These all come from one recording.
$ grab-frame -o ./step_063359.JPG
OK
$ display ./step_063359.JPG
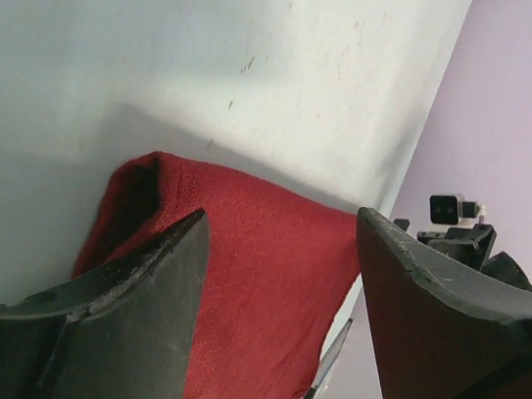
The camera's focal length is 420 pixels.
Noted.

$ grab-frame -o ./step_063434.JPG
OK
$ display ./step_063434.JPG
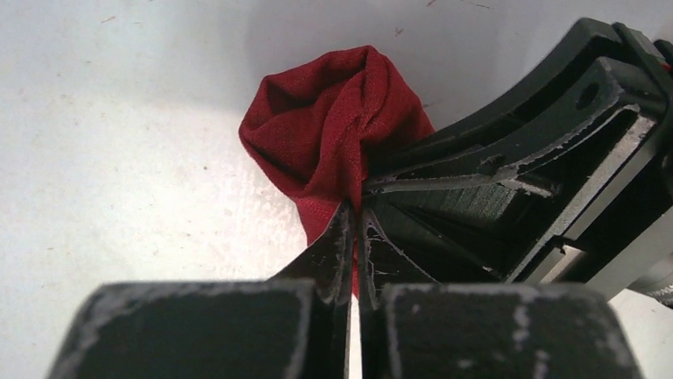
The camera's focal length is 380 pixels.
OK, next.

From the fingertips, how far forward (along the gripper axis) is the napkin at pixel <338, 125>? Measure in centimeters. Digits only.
1.7
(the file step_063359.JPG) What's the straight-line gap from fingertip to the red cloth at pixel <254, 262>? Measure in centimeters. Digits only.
6.8
